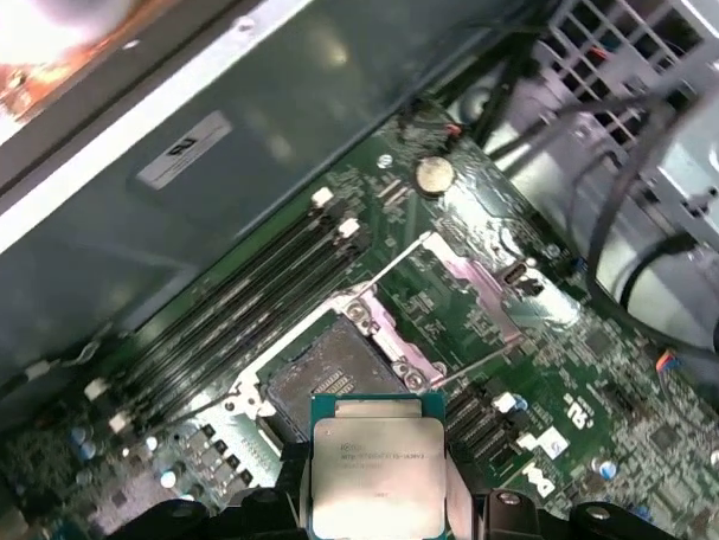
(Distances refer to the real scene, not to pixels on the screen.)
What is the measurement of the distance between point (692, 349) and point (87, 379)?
1.015ft

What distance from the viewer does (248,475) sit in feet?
0.778

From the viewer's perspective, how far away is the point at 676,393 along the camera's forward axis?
0.245 m

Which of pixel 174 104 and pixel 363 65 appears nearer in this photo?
pixel 174 104

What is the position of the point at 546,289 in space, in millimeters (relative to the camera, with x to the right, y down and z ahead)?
(99, 10, 249)

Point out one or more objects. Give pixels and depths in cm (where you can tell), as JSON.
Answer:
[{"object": "cpu cover", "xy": [477, 288], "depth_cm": 24.9}, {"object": "thin wire lever", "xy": [483, 360]}]

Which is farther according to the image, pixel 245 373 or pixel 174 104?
pixel 245 373

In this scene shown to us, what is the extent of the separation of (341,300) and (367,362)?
0.035 m

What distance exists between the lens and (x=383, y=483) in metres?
0.149

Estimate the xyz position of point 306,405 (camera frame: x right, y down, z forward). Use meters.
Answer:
(-0.027, 0.069, 0.239)

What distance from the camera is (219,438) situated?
0.239m

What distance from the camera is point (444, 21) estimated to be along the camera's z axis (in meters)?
0.204

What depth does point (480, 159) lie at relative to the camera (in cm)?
25.5

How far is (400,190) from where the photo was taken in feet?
0.829

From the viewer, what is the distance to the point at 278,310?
24.2cm

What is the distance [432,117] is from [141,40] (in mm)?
181

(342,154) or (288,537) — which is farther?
(342,154)

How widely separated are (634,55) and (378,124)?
0.404 feet
